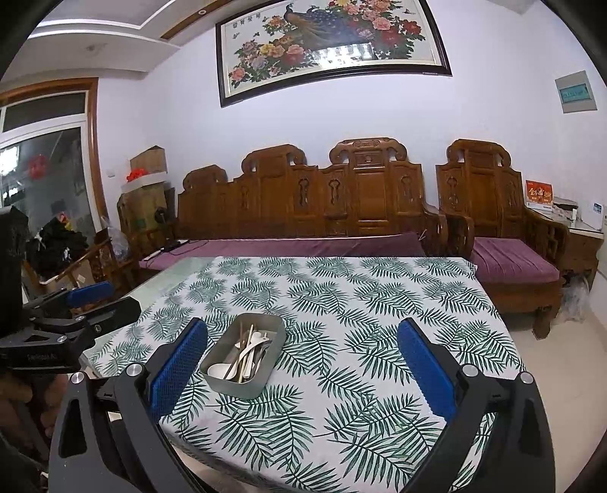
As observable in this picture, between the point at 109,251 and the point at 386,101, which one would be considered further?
the point at 386,101

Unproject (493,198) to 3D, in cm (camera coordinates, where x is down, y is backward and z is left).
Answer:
(-38.2, -114.2, -128.1)

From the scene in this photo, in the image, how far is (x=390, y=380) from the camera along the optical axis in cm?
37.1

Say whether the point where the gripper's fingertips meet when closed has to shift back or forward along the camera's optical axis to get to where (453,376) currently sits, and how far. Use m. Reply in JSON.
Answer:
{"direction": "back", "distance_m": 0.062}

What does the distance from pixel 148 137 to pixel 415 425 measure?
3.054 meters

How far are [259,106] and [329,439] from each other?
6.443 feet

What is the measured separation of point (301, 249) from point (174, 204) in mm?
1554

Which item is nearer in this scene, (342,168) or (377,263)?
(377,263)

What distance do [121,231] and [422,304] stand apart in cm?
252.7

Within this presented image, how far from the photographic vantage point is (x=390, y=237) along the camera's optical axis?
1.393m

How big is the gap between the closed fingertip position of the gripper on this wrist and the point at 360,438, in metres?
0.297

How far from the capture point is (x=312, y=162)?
1.588 m

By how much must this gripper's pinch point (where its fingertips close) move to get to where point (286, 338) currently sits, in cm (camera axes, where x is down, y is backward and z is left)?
(16.0, -40.1, 3.8)

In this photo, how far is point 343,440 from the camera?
27.4 centimetres

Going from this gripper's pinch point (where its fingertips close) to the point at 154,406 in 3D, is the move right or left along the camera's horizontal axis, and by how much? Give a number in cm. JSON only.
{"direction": "left", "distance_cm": 5.5}

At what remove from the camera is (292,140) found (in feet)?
5.153

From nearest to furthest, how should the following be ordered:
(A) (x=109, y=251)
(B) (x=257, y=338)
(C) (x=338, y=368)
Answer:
(C) (x=338, y=368), (B) (x=257, y=338), (A) (x=109, y=251)

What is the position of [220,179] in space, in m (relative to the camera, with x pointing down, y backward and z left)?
(-0.653, -1.843, 0.698)

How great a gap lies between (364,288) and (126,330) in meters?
0.792

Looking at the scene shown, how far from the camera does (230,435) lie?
0.293 metres

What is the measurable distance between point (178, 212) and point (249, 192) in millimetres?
868

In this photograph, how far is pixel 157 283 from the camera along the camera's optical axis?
918mm

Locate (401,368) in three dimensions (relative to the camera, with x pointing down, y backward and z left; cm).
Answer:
(22.0, -39.1, -19.6)

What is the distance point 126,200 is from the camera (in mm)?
1702

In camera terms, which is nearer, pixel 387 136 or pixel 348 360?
pixel 348 360

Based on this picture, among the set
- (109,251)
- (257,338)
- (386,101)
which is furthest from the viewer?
(386,101)

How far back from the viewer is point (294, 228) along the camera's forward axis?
1.663 m
